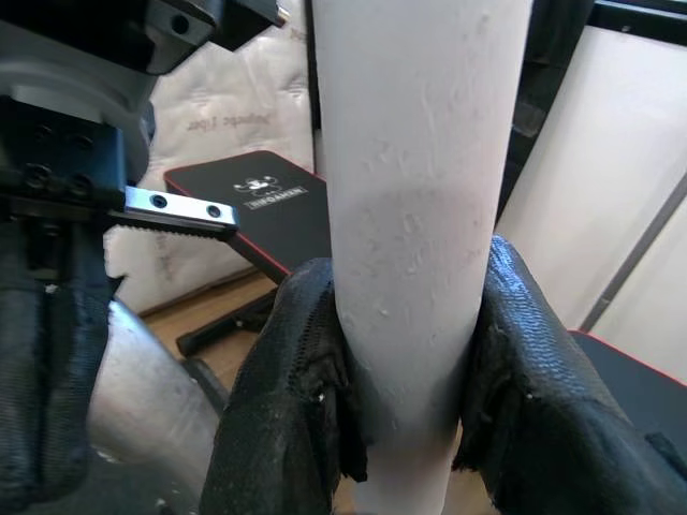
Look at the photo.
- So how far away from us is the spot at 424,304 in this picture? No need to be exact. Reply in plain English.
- The z-distance from the camera to the spot at 424,304 is 6 centimetres.
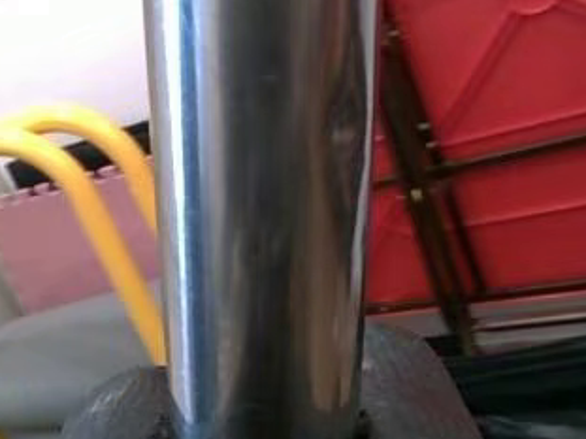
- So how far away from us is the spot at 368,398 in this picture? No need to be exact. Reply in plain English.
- The z-distance from the camera to the spot at 368,398 is 8 centimetres.
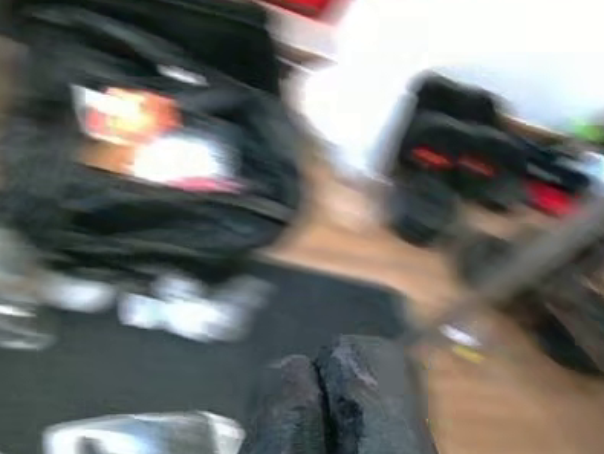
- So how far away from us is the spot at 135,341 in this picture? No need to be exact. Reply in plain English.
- The z-distance from the camera to the spot at 135,341 is 97 centimetres.
